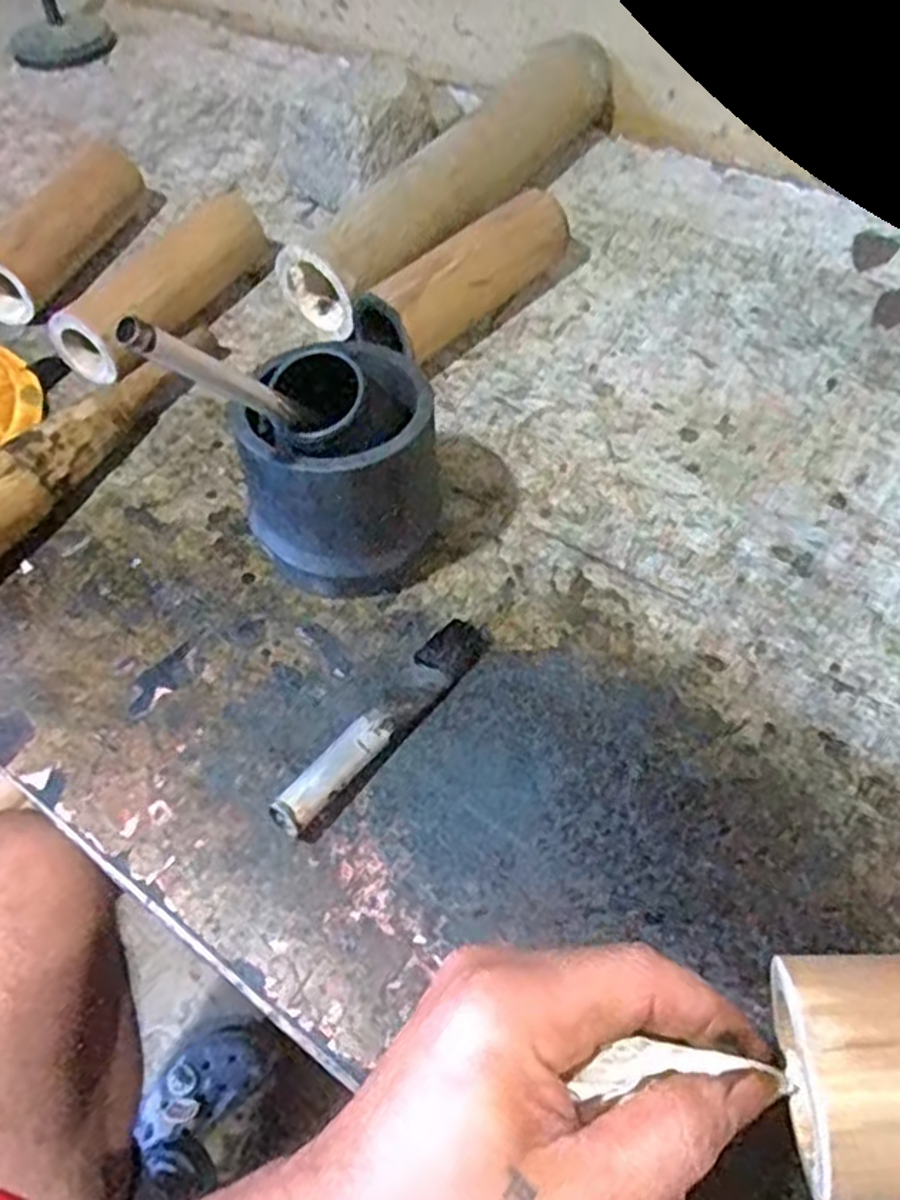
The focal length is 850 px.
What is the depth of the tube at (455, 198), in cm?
68.7
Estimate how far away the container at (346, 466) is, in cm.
45.9
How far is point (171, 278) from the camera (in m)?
0.60
